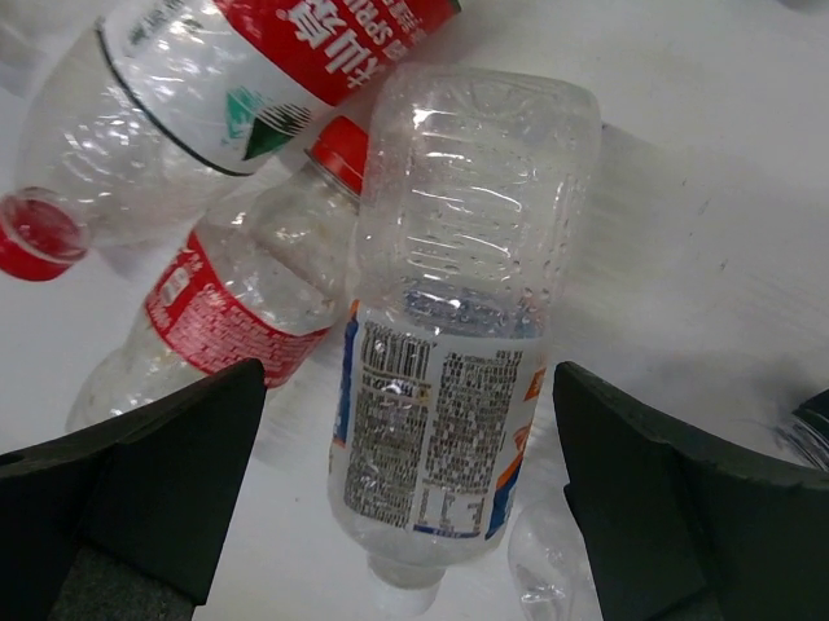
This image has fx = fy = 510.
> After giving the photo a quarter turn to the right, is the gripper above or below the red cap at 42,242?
below
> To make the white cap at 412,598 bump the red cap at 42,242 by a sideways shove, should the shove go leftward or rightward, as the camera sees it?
leftward
